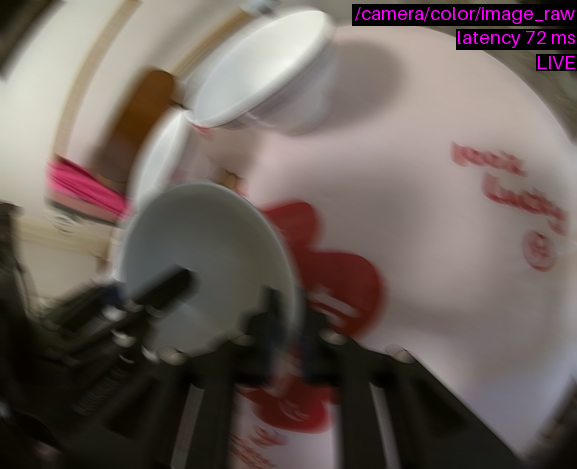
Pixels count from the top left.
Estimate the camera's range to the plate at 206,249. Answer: The plate at 206,249 appears at a camera distance of 14cm.
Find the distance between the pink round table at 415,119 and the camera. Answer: Measured from the camera, the pink round table at 415,119 is 11cm away.
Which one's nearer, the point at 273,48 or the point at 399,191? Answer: Comparing how far the point at 273,48 and the point at 399,191 are from the camera, the nearer is the point at 399,191.
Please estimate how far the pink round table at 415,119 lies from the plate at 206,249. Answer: The distance from the pink round table at 415,119 to the plate at 206,249 is 17cm.
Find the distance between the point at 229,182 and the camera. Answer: The point at 229,182 has a depth from the camera of 19cm.
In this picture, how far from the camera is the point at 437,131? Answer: Looking through the camera, the point at 437,131 is about 11cm away.
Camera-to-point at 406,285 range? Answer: The depth at the point at 406,285 is 11cm.
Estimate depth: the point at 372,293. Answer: The camera sees the point at 372,293 at a depth of 12cm.
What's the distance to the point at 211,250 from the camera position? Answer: From where the picture was taken, the point at 211,250 is about 14cm away.
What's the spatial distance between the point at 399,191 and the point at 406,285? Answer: From the point at 399,191 to the point at 406,285 it is 5cm.
